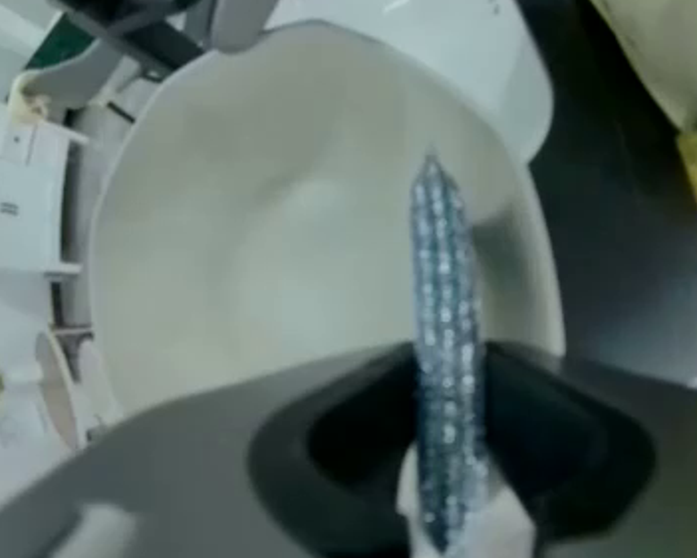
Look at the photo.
If I drew a straight line from the silvery scrubber at x=445, y=324 to the spot at pixel x=640, y=354, how long would it be?
Answer:
18.3 centimetres
Ranking the spot at pixel x=640, y=354 and the silvery scrubber at x=445, y=324 by distance from the camera, which comes out farther?
Answer:
The spot at pixel x=640, y=354
Next, the distance between the spot at pixel x=539, y=38 and the spot at pixel x=376, y=26.
Answer:
18.4 centimetres
Would you say the spot at pixel x=539, y=38 lies more than 7 centimetres from where the camera is?
Answer:
Yep
What depth would a depth sensor at the camera report for the spot at pixel x=656, y=320?
Answer:
14.3 centimetres
From this vantage point, how far off is the spot at pixel x=636, y=211?
Answer:
14.0 centimetres
What depth does the camera see the spot at pixel x=694, y=191 at?
Answer:
11.6 centimetres
Give me the depth of the spot at pixel x=205, y=175.
Answer:
23.4 centimetres
